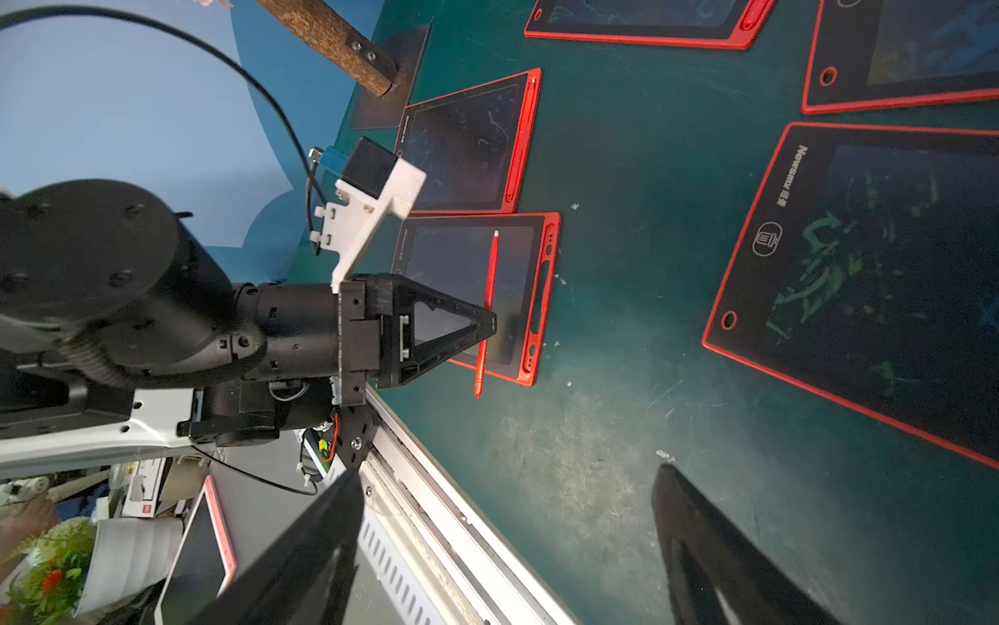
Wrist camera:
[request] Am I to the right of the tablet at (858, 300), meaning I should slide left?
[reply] no
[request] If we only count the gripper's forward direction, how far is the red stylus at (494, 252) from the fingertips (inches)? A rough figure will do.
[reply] 10in forward.
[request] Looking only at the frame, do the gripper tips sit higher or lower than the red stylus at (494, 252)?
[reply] The gripper tips are lower in the frame.
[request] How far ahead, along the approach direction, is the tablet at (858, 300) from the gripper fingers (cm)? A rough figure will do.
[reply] Estimated 11cm.
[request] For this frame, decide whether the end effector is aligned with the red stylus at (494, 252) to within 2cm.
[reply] no
